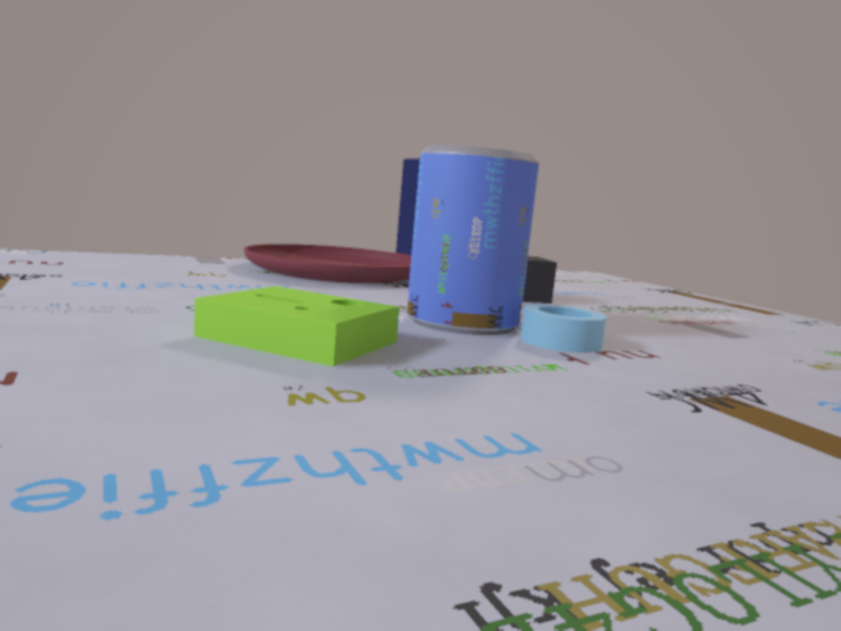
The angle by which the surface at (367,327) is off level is 90 degrees.
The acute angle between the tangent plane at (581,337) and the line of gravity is 0 degrees.
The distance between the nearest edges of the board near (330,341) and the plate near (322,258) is 151 mm.
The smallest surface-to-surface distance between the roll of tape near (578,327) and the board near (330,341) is 81 mm.
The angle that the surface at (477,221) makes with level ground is 90 degrees.
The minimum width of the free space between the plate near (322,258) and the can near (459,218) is 105 mm.
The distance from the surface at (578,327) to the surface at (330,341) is 150 mm.
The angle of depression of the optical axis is 11 degrees.
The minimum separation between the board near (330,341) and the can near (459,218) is 43 mm.
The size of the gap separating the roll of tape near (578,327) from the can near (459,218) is 5 mm.
